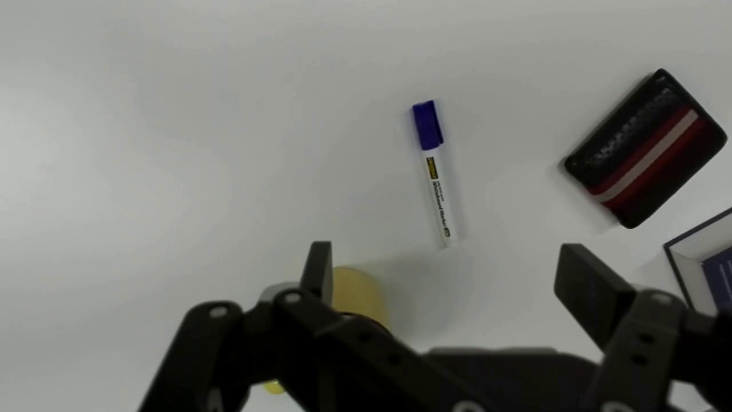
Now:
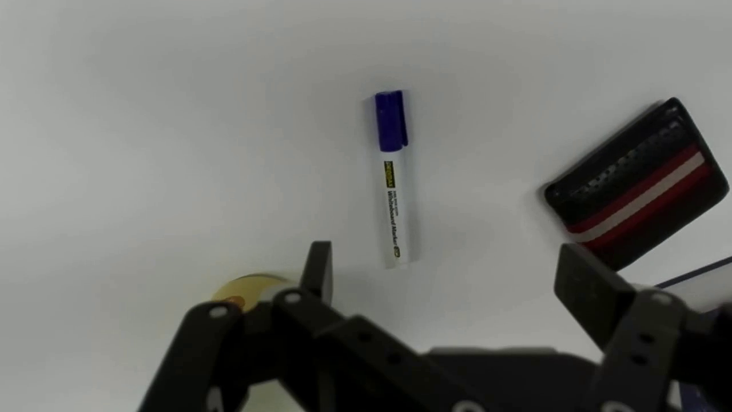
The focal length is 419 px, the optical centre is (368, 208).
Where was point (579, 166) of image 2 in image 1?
[590, 138]
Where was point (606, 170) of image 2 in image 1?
[614, 137]
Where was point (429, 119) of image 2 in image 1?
[458, 118]
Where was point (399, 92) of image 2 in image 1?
[431, 101]
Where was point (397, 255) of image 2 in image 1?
[447, 235]
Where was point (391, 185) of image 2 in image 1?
[434, 177]
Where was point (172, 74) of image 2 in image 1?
[256, 115]
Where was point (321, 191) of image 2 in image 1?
[379, 190]
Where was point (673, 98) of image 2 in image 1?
[660, 69]
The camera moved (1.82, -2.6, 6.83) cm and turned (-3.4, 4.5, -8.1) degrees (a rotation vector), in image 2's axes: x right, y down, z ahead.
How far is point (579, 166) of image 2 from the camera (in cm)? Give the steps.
Match in image 1: (590, 138)
Lens distortion: small
Corrected for the turn = (590, 138) rotated by (3.4, -4.5, 8.1) degrees = (560, 144)
Disparity in y = 144 - 166 = -22 px
Pixels from centre = 144 - 208 = -64 px
Depth = (focal length * move down - pixels from centre * move ahead) / disparity = (419 * (-2.6) - (-64) * 6.83) / (-22) = (-1089.4 - (-437.12)) / (-22) = -652.28 / (-22) = 29.6 cm
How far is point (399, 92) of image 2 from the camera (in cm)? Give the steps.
Match in image 1: (431, 101)
Lens distortion: small
Corrected for the turn = (431, 101) rotated by (3.4, -4.5, 8.1) degrees = (415, 83)
Disparity in x = 415 - 399 = 16 px
Pixels from centre = 415 - 368 = 47 px
Depth = (focal length * move right - pixels from centre * move ahead) / disparity = (419 * 1.82 - 47 * 6.83) / 16 = (762.58 - 321.01) / 16 = 441.57 / 16 = 27.6 cm
